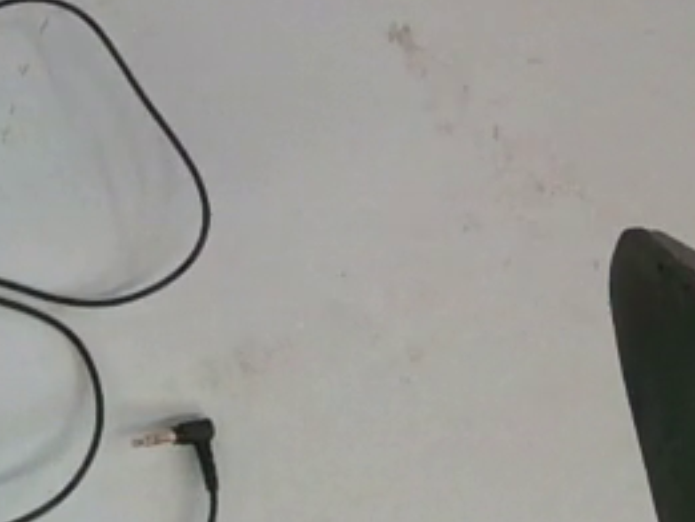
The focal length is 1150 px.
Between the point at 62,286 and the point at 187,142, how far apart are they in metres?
0.07

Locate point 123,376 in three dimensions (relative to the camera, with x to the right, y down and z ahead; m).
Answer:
(-0.076, 0.038, 0.389)

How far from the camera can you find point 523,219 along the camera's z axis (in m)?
0.44

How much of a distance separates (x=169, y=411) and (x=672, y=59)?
252mm

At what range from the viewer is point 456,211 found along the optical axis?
435mm

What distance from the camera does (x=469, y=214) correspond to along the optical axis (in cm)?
43.6

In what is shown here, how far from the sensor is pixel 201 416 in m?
0.39

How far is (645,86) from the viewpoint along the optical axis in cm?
47.1

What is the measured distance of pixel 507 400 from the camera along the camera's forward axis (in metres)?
0.42

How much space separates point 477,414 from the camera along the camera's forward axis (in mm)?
418

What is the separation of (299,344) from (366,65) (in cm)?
11.2

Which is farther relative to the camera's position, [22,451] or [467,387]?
[467,387]

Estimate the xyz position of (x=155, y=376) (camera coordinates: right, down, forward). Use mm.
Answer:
(-65, 38, 391)

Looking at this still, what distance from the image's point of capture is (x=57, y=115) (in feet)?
1.32

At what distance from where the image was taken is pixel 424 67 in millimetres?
446

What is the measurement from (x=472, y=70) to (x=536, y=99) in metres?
0.03

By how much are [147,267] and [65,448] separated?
0.217 feet

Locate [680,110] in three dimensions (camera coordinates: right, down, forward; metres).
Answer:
(0.136, -0.063, 0.472)

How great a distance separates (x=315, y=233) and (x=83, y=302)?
0.09 m
